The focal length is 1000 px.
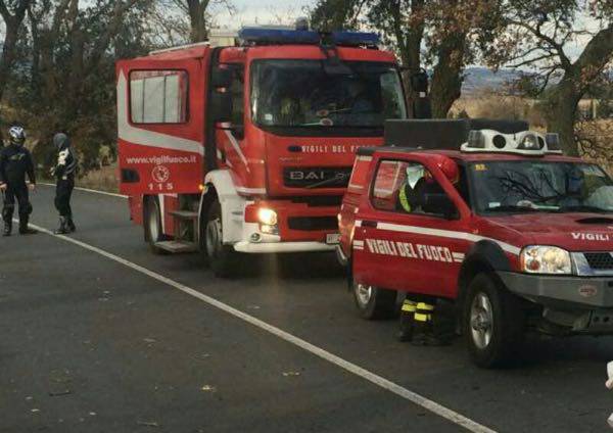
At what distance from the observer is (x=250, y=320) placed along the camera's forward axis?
9359 millimetres

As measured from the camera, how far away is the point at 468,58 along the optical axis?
66.2 feet

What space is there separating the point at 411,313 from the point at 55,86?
1512 inches

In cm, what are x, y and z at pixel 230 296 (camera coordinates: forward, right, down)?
(1089, -83, 87)

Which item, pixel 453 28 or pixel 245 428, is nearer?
pixel 245 428

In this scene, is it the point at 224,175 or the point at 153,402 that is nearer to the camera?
the point at 153,402

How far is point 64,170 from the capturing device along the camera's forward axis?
17.4 m

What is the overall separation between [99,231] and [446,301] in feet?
34.6

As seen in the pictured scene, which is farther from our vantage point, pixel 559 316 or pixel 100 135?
pixel 100 135

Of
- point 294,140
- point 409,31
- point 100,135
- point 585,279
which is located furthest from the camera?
point 100,135

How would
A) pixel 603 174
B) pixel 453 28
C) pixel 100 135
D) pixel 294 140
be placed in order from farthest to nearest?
pixel 100 135 > pixel 453 28 > pixel 294 140 > pixel 603 174

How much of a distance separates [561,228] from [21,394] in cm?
389

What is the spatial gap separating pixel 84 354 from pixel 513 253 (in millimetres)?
3436

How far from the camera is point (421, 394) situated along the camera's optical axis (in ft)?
21.5

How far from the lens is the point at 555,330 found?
7.09 metres

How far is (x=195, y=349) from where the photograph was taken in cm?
806

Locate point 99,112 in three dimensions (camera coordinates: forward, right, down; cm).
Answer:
(4431, -917, -460)

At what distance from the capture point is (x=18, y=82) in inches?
1838

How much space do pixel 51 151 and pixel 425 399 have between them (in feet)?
121

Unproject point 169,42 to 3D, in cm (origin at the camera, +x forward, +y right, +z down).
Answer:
(4425, -609, -771)

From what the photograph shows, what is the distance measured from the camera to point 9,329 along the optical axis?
9047mm

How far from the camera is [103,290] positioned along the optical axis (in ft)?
37.2

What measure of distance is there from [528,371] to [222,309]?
3709 millimetres
